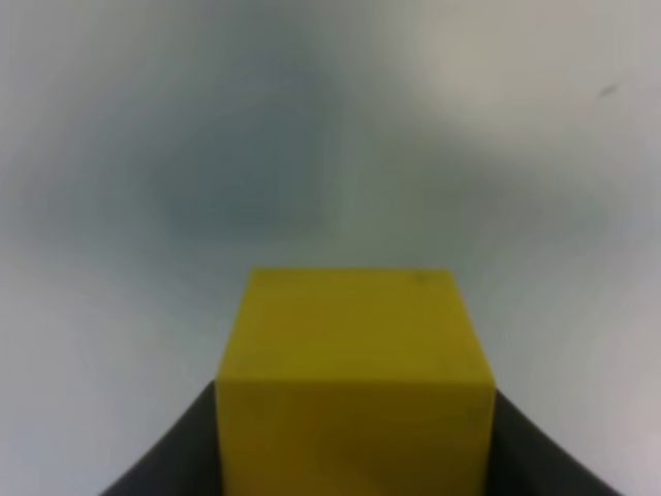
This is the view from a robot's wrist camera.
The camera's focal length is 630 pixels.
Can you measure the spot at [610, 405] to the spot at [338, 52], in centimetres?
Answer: 13.1 centimetres
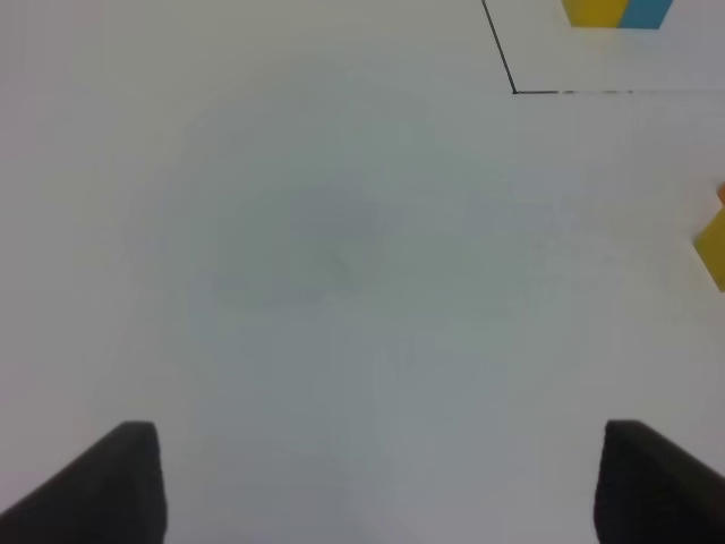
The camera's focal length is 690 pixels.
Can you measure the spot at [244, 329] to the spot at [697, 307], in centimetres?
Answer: 27.2 centimetres
